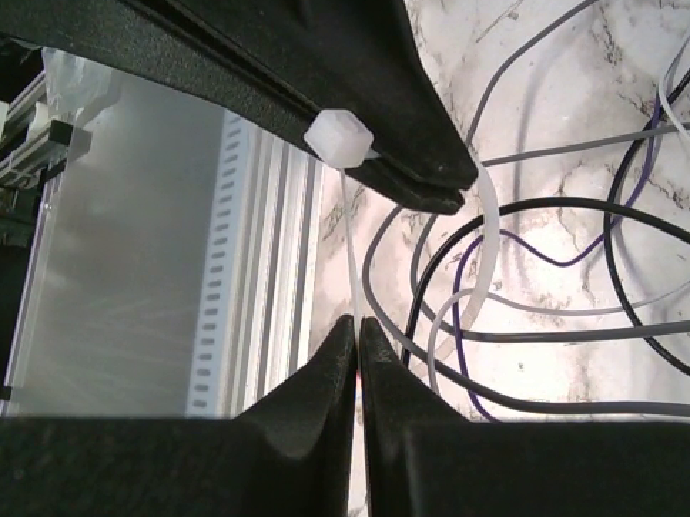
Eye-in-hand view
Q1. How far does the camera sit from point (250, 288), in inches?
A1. 14.8 inches

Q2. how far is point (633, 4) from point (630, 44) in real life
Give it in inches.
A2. 0.7 inches

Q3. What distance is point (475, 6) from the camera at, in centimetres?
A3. 29.1 centimetres

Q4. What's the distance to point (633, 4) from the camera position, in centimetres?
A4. 22.9 centimetres

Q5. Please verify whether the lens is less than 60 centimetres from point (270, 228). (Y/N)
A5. Y

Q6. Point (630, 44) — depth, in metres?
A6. 0.226 metres

